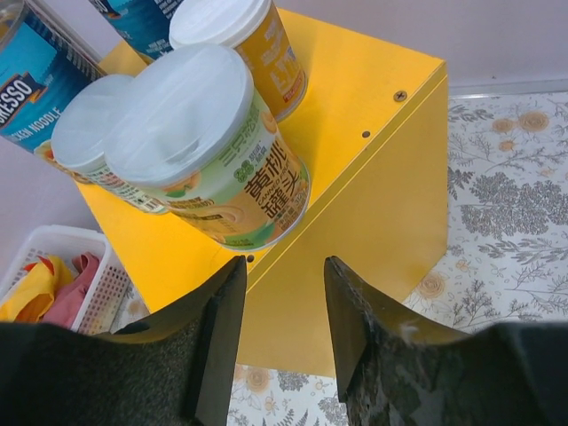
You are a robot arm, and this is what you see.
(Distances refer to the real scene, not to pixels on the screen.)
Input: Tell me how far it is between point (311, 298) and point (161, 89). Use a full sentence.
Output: A string stretched from point (311, 298) to point (161, 89) would measure 0.187 metres.
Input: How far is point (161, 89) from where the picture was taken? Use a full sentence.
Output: Point (161, 89) is at a depth of 0.153 metres.
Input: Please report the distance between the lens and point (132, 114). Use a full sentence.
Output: Looking through the camera, point (132, 114) is about 0.153 metres away.
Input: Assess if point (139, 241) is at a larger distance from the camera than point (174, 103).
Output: Yes.
